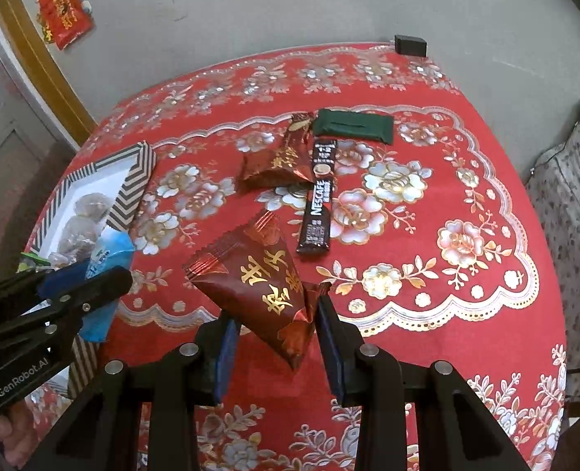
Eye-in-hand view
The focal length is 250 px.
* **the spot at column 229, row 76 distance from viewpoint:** 17.3 inches
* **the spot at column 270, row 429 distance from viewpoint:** 5.5 inches
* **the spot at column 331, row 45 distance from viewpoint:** 18.0 inches
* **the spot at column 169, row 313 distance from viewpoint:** 7.9 inches
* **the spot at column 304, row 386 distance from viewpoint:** 6.1 inches
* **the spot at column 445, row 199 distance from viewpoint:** 8.2 inches
